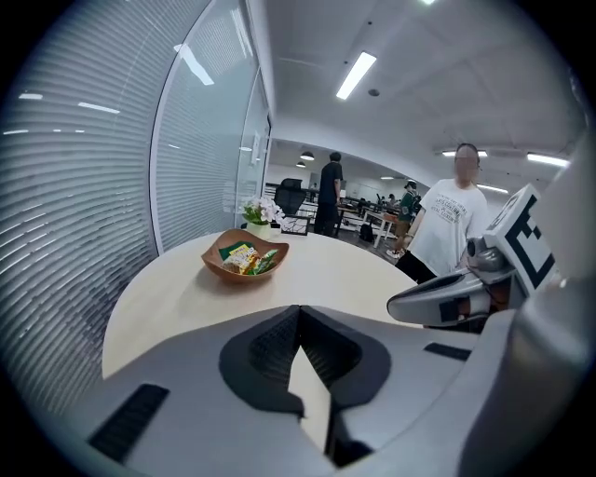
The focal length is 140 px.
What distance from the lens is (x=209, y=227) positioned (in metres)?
0.960

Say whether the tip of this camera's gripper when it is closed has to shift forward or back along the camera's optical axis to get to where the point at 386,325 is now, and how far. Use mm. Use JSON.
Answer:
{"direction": "back", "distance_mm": 42}

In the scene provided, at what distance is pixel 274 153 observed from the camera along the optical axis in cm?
368.1

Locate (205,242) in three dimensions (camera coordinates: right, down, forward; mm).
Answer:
(-390, 13, 529)

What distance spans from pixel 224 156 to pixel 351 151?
3236 mm

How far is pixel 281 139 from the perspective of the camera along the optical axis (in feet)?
9.521

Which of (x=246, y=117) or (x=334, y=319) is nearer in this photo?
(x=334, y=319)

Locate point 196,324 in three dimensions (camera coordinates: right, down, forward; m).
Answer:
(-0.199, 0.168, 0.217)

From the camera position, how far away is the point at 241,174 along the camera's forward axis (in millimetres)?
1519

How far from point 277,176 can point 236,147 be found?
2.973 metres

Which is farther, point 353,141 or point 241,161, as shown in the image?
point 353,141

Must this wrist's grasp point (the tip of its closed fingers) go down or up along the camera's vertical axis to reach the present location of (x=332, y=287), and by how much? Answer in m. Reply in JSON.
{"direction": "down", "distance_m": 0.091}

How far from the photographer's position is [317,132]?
286.5 cm

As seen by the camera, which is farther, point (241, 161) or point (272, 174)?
point (272, 174)

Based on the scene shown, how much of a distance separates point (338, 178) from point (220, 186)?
1.850 metres

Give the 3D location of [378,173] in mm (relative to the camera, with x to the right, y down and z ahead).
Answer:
(2549, -2096, 3877)

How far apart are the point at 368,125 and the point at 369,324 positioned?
4.324 m

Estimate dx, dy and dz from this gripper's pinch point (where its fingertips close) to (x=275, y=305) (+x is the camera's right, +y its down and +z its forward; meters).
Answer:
(-0.062, 0.101, 0.202)

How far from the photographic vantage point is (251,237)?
1.585 feet

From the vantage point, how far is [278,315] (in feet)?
0.290

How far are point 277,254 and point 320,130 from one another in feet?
11.951

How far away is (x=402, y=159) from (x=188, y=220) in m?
4.820

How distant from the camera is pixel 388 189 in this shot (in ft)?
13.354

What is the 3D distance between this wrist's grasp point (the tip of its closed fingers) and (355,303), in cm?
30.8

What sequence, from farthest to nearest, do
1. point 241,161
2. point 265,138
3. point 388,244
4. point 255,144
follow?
point 388,244, point 265,138, point 255,144, point 241,161

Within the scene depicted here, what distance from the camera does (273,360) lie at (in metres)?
0.070

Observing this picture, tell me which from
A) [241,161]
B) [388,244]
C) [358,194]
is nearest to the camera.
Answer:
[241,161]
